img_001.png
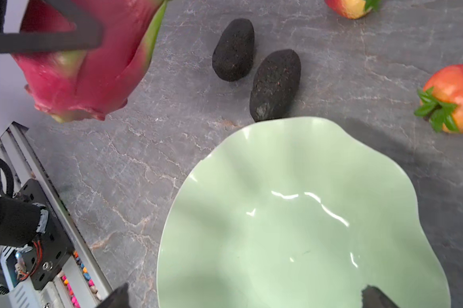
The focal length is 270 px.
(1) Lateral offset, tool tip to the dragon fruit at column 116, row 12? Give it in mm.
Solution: 91 millimeters to the left
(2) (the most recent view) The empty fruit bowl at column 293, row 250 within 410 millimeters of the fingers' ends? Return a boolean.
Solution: true
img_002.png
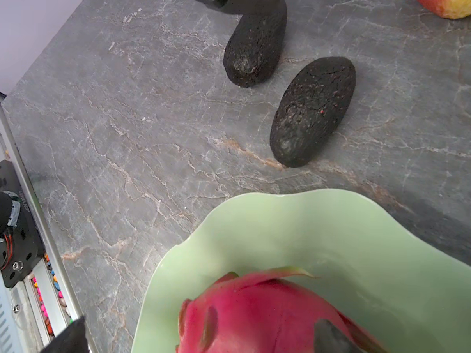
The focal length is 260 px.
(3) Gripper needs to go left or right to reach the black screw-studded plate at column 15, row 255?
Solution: left
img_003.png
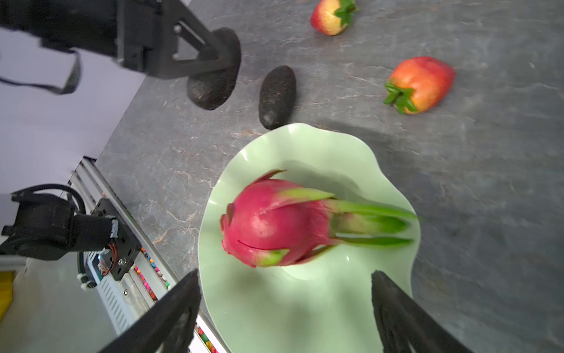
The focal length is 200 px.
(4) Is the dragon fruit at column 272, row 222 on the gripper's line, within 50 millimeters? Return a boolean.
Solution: true
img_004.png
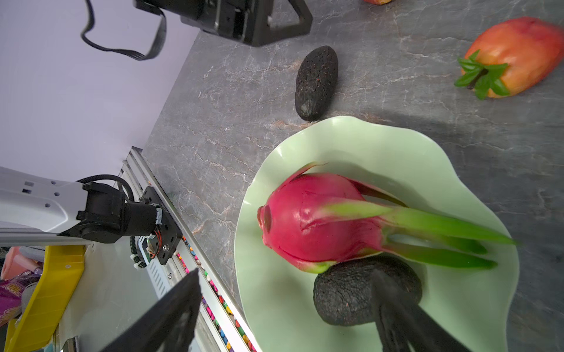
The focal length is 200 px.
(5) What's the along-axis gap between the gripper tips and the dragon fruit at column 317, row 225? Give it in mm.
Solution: 60 millimeters
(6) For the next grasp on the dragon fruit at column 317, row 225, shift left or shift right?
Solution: right
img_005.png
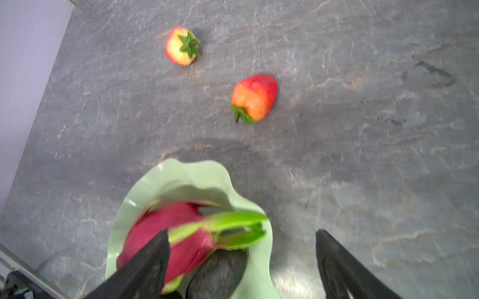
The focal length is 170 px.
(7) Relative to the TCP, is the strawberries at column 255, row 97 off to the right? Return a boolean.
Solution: true
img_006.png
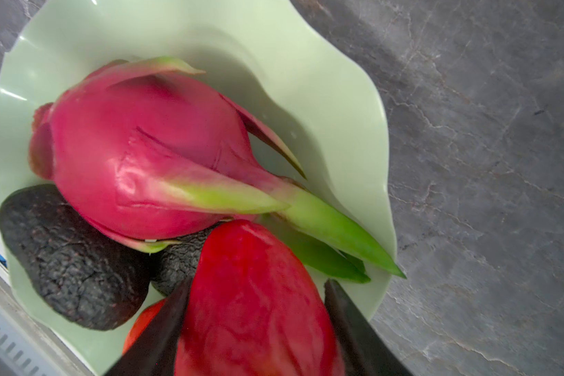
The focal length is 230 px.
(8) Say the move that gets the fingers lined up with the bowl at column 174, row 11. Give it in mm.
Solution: 39 millimeters to the left, 99 millimeters up
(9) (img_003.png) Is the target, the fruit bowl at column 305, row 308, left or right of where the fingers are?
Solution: right
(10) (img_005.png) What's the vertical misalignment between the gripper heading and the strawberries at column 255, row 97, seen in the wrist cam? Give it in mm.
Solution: 41 millimeters up
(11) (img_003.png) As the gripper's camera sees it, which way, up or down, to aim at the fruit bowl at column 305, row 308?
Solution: down
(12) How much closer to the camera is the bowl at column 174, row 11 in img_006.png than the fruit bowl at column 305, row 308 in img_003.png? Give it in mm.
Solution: 100 millimeters
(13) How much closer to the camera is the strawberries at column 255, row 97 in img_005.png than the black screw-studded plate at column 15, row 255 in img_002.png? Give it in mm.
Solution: 149 millimeters
